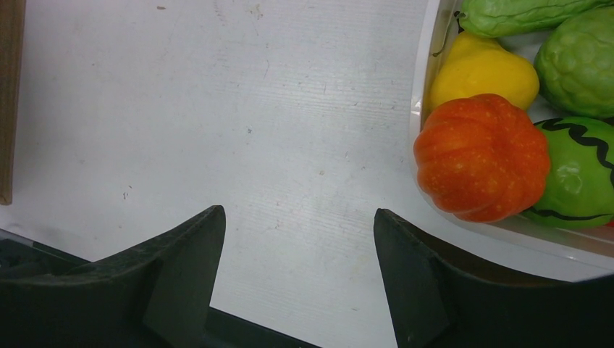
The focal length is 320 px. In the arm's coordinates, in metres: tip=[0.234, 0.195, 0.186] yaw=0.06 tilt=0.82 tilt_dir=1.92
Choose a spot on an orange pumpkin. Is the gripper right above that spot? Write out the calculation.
Orange pumpkin: pixel (481, 156)
Spot straight below the gripper: (353, 175)
Gap right in the image ≈ 0.089 m
Gap up in the image ≈ 0.026 m
Image right, in the arm's axes = (cos(yaw), sin(yaw)) = (cos(0.06), sin(0.06)) = (0.998, 0.060)
Image up, in the arm's axes = (-sin(yaw), cos(yaw)) = (-0.060, 0.998)
Move = gap right × image right + gap up × image up = 0.089 × (0.998, 0.060) + 0.026 × (-0.060, 0.998) = (0.087, 0.031) m
Target = tip + move = (0.234, 0.195) + (0.087, 0.031) = (0.321, 0.226) m
Distance to move = √(0.087² + 0.031²) = 0.092 m
Lined up (within 0.02 m)? 0.092 ≥ 0.02, so no
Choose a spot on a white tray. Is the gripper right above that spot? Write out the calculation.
White tray: pixel (423, 87)
Spot straight below the gripper: (353, 175)
Gap right in the image ≈ 0.059 m
Gap up in the image ≈ 0.073 m
Image right, in the arm's axes = (cos(yaw), sin(yaw)) = (cos(0.06), sin(0.06)) = (0.998, 0.060)
Image up, in the arm's axes = (-sin(yaw), cos(yaw)) = (-0.060, 0.998)
Move = gap right × image right + gap up × image up = 0.059 × (0.998, 0.060) + 0.073 × (-0.060, 0.998) = (0.055, 0.076) m
Target = tip + move = (0.234, 0.195) + (0.055, 0.076) = (0.289, 0.271) m
Distance to move = √(0.055² + 0.076²) = 0.094 m
Lined up (within 0.02 m)? 0.094 ≥ 0.02, so no
